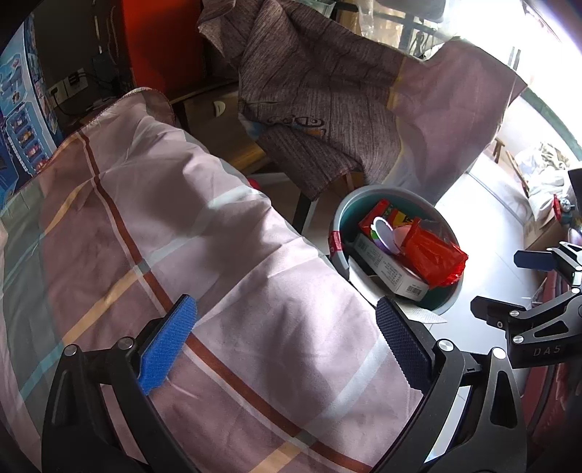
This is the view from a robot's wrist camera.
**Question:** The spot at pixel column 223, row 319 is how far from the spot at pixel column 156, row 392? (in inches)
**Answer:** Roughly 3.4 inches.

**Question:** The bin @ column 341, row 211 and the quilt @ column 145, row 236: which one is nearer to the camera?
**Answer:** The quilt.

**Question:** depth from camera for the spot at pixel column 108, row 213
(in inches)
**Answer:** Roughly 8.7 inches.

